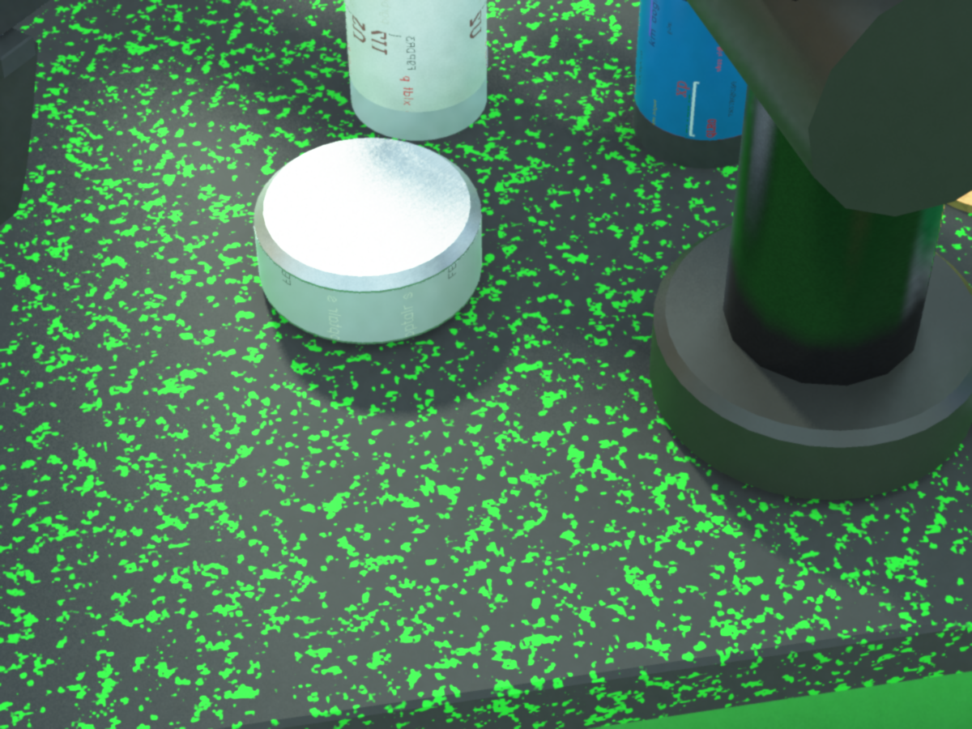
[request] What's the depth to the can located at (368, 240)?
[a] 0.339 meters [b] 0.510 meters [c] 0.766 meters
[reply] [c]
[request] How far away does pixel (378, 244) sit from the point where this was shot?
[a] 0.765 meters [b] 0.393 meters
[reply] [a]
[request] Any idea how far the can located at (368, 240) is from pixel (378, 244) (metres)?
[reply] 0.004 meters.
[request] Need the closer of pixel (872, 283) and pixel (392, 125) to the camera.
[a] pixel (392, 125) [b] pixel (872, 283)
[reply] [b]
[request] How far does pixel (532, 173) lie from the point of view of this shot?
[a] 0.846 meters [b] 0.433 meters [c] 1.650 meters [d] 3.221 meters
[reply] [a]
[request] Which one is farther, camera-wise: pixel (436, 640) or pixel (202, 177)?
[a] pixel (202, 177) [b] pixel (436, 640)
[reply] [a]
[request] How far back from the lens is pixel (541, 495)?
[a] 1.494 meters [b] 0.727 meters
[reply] [b]
